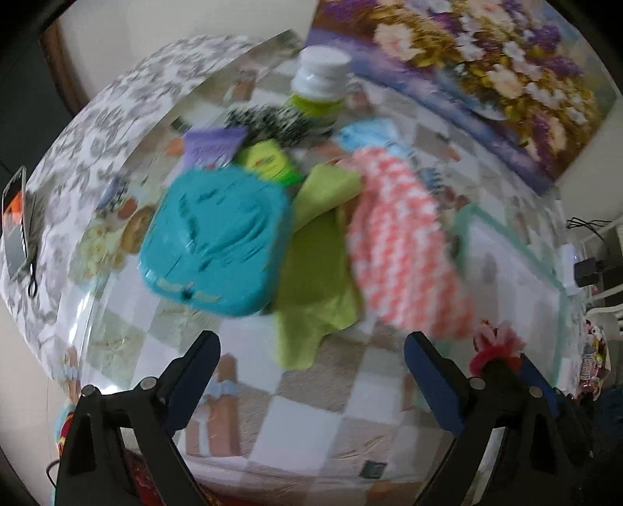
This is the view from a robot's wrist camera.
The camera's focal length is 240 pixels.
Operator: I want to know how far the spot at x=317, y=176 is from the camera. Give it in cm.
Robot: 18.9cm
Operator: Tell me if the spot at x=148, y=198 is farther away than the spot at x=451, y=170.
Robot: no
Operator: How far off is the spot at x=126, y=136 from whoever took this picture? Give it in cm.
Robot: 22.5cm
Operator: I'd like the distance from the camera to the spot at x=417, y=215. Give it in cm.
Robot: 17.3cm
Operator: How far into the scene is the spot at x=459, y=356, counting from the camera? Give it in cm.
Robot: 20.7cm
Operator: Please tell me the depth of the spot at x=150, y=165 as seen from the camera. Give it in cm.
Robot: 20.5cm
